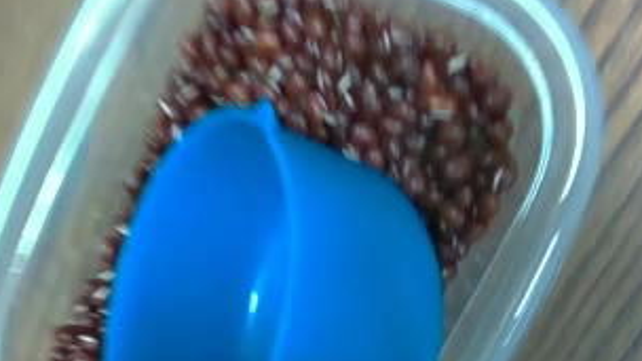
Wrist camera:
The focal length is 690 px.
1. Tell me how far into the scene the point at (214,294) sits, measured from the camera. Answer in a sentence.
The point at (214,294) sits about 16.7 centimetres away.
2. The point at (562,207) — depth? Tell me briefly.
Depth: 14.6 centimetres.
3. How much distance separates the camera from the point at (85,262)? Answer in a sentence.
The depth is 17.8 centimetres.
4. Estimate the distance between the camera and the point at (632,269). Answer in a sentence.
I'd estimate 21.0 centimetres.
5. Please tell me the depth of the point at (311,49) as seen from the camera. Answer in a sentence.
Its depth is about 18.1 centimetres.
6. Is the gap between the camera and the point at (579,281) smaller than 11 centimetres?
No
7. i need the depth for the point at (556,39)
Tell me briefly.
14.4 centimetres or so.
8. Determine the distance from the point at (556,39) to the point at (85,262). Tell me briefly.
Approximately 12.4 centimetres.
